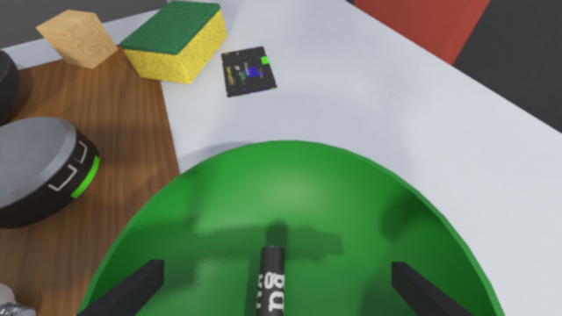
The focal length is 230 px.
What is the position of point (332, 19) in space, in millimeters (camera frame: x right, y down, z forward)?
(71, -191, 325)

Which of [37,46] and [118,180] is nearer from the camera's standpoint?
[118,180]

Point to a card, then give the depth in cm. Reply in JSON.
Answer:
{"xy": [247, 72], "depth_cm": 26.5}

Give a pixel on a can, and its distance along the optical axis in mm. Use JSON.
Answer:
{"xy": [42, 169], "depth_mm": 157}

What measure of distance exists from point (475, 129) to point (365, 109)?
0.09 meters

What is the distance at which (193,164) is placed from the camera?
0.20 metres

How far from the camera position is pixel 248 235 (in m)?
0.15

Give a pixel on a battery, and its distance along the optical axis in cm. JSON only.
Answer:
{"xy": [271, 282], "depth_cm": 12.5}

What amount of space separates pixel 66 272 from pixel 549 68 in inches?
100.78

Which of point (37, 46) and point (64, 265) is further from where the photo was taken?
point (37, 46)

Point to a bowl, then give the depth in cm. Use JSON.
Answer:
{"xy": [303, 214], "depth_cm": 15.3}

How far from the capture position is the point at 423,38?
50.90 inches

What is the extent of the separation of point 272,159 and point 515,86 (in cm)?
212.5

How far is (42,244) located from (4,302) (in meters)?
0.04

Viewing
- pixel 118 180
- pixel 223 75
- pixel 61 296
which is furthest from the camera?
pixel 223 75

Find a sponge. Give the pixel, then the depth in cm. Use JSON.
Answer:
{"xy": [176, 41], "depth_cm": 23.3}

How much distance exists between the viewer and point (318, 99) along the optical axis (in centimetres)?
23.3

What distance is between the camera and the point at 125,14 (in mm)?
540

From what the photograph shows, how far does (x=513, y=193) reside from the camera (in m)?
0.17

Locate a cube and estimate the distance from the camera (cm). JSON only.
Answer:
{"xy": [78, 38], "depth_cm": 26.7}

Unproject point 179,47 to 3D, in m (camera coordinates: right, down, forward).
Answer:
(-0.099, -0.107, 0.229)

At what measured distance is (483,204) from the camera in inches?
6.35

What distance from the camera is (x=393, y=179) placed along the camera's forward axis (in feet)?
0.40
